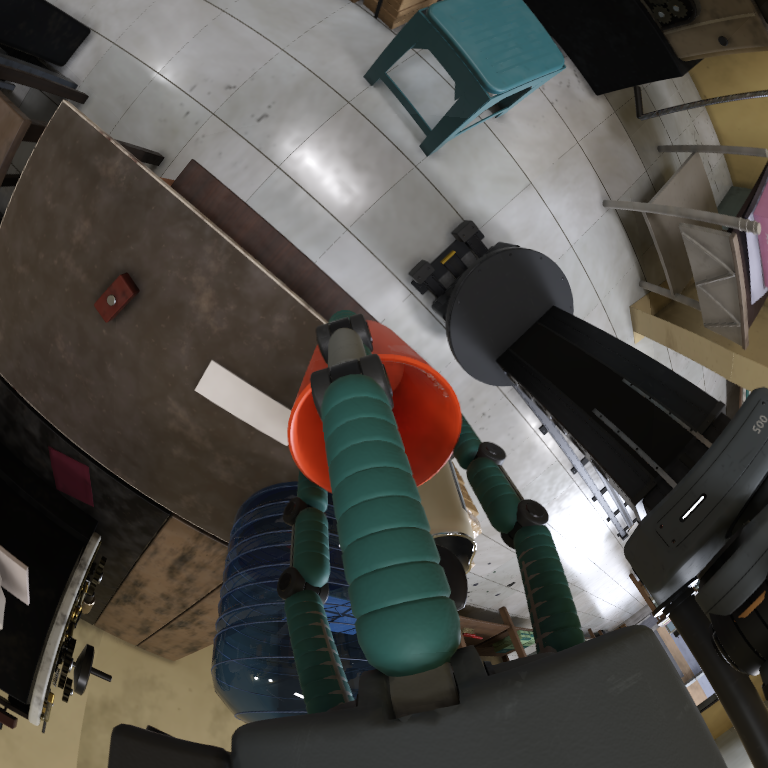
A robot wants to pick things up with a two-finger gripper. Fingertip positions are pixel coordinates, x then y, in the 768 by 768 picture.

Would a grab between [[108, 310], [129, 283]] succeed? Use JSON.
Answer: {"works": false, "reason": "too_narrow"}

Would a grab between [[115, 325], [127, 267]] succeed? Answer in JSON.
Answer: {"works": true}

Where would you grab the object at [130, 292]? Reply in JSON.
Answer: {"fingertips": [[108, 281], [129, 312]]}

